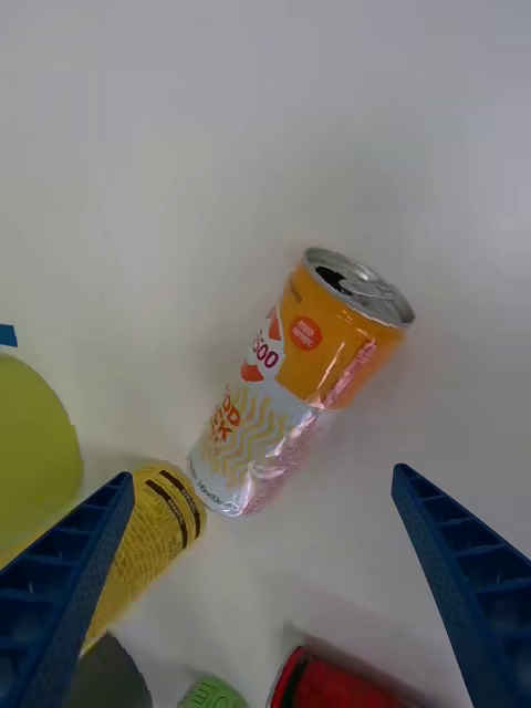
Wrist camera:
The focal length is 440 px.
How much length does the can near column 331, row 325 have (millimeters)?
136mm.

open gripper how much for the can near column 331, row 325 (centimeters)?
4.5cm.

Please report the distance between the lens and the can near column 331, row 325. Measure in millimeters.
159mm.

